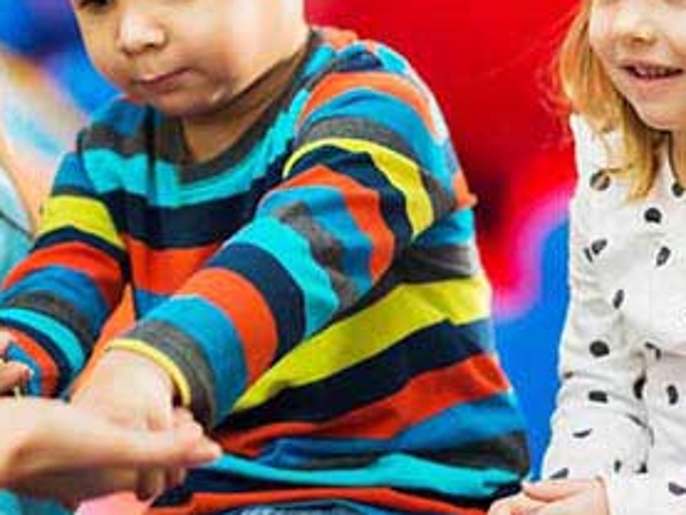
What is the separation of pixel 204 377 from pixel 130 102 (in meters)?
0.35

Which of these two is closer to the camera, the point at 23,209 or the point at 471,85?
the point at 23,209

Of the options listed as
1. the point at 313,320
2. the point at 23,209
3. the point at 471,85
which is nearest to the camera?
the point at 313,320

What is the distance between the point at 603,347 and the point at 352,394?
181 millimetres

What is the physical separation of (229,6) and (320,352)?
25cm

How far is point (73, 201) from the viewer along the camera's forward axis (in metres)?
1.75

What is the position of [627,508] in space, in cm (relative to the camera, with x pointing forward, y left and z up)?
(157, -18, -16)

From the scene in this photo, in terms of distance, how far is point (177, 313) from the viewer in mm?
1510

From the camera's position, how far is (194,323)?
4.93ft

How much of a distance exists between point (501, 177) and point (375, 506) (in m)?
0.66

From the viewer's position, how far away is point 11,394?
159 cm

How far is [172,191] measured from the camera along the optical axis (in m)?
1.73

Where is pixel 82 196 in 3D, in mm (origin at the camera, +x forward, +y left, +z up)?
(1752, 193, 45)

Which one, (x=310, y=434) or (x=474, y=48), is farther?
(x=474, y=48)

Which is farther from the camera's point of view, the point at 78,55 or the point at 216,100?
the point at 78,55

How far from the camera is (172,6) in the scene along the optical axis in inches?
65.2

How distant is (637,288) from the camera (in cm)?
166

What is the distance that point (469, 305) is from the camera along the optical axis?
5.67ft

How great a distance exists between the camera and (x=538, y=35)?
2.22 meters

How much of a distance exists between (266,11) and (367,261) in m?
0.22

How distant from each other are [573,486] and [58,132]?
3.16 feet

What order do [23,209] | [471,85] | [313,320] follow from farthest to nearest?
[471,85] > [23,209] > [313,320]

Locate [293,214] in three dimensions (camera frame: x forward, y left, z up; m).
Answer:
(1.56, 0.03, 0.03)
